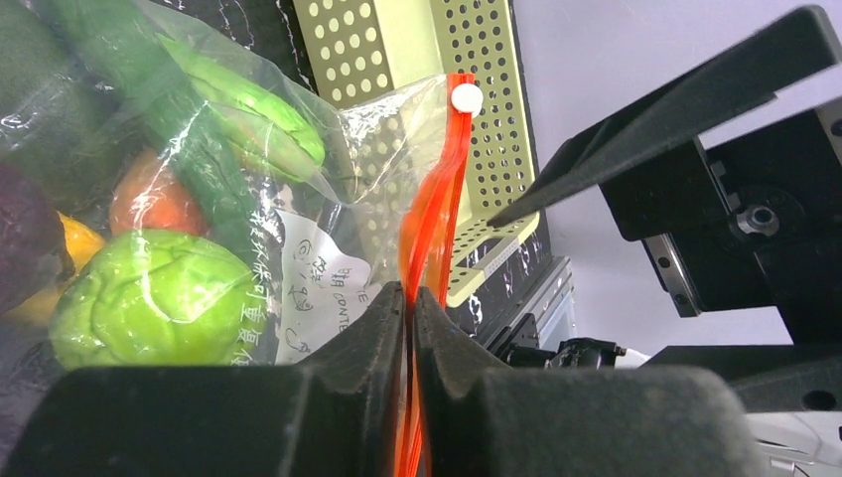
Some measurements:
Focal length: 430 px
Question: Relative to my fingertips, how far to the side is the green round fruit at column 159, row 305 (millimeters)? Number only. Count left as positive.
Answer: 92

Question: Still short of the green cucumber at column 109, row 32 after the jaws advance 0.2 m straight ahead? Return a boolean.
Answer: false

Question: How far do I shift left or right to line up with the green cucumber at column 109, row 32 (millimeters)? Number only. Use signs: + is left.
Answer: 142

